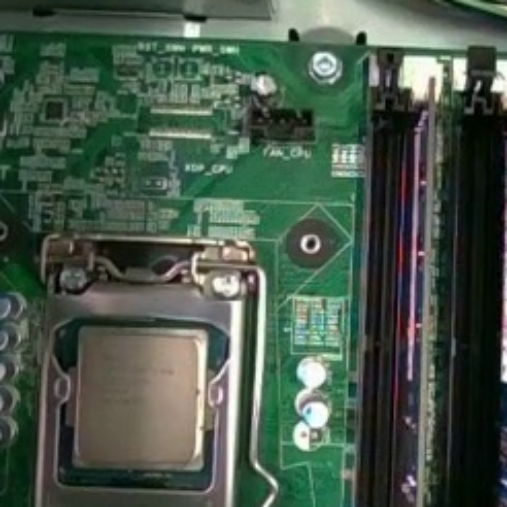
[request] Determine the physical width of the processor socket.
[reply] ~0.031 m.
[request] What distance separates the processor socket from the camera?
[reply] ~0.187 m.
